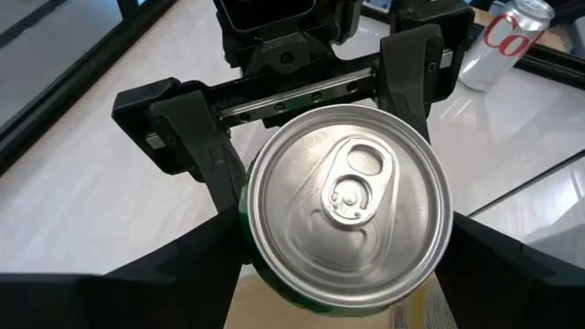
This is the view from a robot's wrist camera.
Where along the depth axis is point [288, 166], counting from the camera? 8.4 centimetres
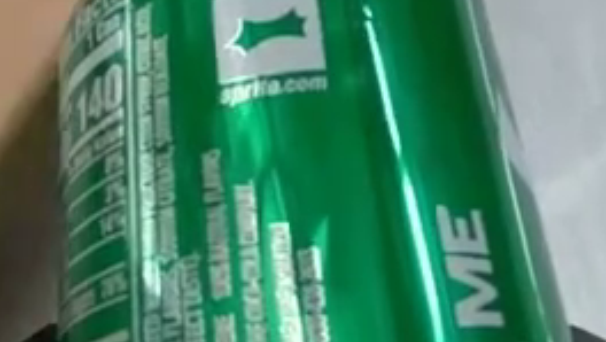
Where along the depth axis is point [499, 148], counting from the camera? 9.2 centimetres
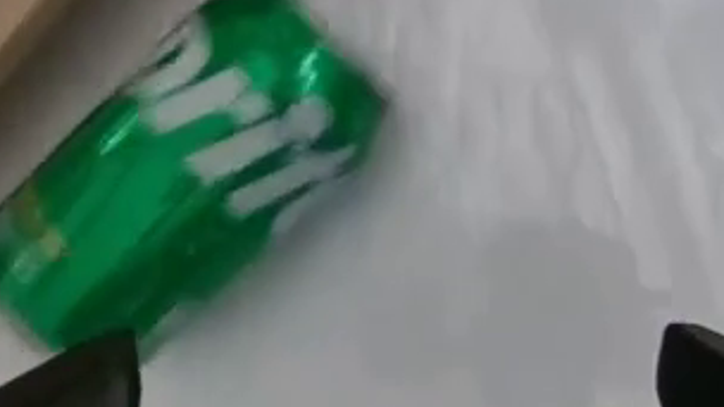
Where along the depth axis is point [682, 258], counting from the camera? 23.9 centimetres
